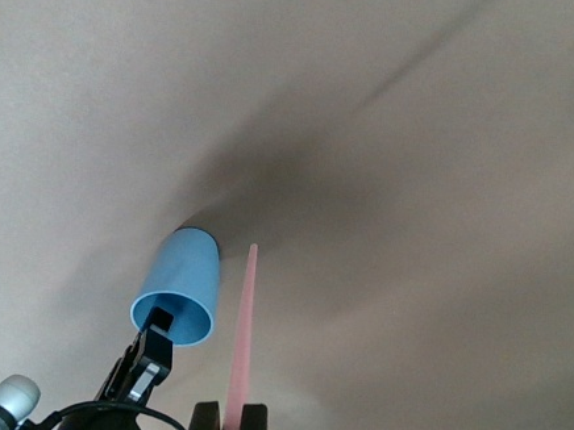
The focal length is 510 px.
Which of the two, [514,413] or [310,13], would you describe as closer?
[310,13]

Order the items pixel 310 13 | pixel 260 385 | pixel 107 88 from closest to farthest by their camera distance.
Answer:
pixel 310 13, pixel 107 88, pixel 260 385

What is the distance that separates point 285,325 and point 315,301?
5.8 cm

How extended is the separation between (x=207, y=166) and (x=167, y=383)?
1.247 ft

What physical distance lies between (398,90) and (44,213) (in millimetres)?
373

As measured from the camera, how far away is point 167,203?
0.511m

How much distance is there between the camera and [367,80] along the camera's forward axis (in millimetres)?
421

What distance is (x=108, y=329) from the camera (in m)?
0.639

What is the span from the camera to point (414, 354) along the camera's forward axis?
639 millimetres

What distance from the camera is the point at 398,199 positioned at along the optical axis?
49.3 cm

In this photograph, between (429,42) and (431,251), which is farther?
(431,251)

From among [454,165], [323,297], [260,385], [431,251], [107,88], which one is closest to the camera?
[107,88]

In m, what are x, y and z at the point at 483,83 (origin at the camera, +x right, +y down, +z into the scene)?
(0.157, -0.105, 0.418)

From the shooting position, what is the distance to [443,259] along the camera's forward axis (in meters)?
0.537

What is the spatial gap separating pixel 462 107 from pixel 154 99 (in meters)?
0.259

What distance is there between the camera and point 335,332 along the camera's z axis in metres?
0.621

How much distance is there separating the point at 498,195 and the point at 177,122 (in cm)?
30.2

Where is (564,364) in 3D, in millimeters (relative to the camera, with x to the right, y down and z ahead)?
(343, 186, 633)

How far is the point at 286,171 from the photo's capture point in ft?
1.574

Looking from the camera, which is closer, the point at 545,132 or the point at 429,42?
the point at 429,42

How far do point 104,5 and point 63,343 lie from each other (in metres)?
0.460

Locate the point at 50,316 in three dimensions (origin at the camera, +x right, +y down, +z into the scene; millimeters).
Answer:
(-302, 129, 630)

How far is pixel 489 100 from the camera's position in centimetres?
42.7
